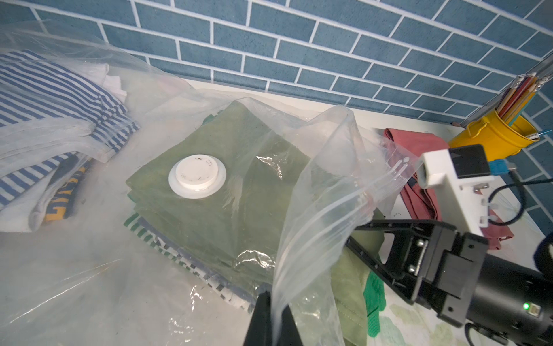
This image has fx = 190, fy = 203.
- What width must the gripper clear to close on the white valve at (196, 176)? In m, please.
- 0.065 m
